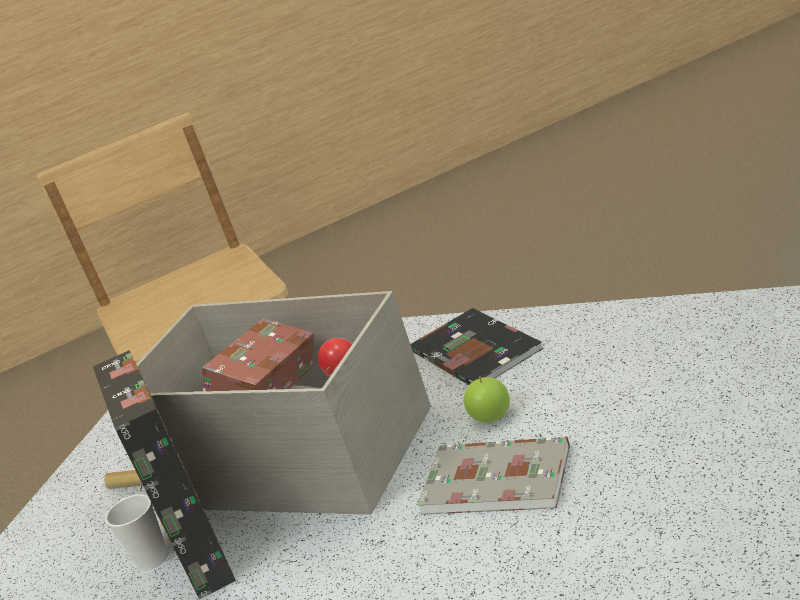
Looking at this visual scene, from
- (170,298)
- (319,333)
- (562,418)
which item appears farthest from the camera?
(170,298)

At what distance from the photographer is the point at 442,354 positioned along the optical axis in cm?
194.6

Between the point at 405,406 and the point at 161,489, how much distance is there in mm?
420

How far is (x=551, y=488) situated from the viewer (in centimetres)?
154.5

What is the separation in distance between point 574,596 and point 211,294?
5.586 ft

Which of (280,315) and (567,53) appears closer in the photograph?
(280,315)

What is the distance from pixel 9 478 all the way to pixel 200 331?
5.516ft

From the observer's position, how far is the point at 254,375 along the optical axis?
1.673 meters

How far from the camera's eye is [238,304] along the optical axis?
1.863 meters

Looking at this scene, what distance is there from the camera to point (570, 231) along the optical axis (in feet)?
12.023

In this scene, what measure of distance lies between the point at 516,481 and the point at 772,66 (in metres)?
3.302

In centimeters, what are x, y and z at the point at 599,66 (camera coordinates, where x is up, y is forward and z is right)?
(93.3, 453.9, 79.7)

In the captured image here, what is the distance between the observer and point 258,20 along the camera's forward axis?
3936 millimetres

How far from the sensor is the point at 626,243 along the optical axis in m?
3.484

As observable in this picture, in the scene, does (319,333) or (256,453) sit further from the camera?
(319,333)

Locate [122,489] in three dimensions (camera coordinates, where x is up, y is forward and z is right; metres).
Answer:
(-0.315, 1.890, -0.462)

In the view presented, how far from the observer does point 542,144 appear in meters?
4.379
